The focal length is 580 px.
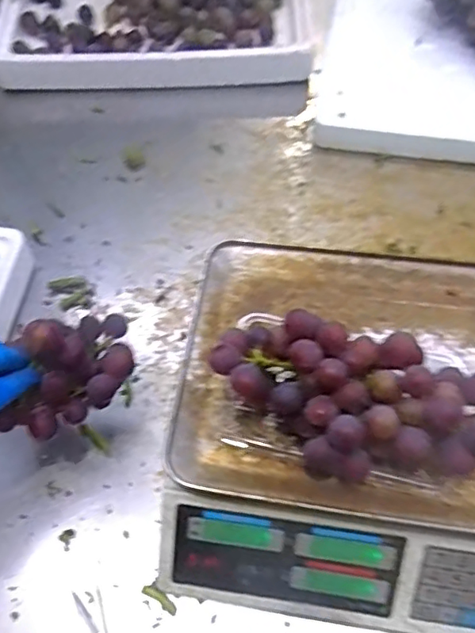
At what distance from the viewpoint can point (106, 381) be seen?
47.7 cm

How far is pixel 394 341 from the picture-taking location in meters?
0.421

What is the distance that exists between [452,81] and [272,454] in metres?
0.638

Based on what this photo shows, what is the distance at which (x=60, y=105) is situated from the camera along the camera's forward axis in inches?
34.72

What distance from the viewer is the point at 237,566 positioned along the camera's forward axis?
461 mm

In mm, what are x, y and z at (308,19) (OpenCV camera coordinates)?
(103, -434, 911)

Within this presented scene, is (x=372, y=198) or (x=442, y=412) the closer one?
(x=442, y=412)

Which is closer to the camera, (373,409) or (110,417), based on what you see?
(373,409)

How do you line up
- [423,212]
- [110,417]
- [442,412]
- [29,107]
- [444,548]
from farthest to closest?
[29,107]
[423,212]
[110,417]
[444,548]
[442,412]

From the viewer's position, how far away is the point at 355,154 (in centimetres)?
79.1

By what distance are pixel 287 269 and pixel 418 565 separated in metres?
0.277

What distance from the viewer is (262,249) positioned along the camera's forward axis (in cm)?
55.7

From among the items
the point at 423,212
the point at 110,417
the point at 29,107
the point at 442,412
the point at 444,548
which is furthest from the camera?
the point at 29,107

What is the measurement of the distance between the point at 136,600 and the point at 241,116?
26.45 inches

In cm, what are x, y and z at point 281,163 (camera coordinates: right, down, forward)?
(5.7, -19.8, 78.9)

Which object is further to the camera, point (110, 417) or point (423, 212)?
point (423, 212)

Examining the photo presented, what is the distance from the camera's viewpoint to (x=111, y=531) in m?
0.521

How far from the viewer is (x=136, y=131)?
2.786 ft

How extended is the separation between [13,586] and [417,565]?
0.348 metres

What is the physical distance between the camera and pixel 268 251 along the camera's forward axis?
55.8 cm

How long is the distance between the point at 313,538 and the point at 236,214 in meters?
0.423

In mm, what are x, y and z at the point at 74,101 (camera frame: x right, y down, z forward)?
(-242, -316, 887)

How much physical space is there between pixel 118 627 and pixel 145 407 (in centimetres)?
21.1
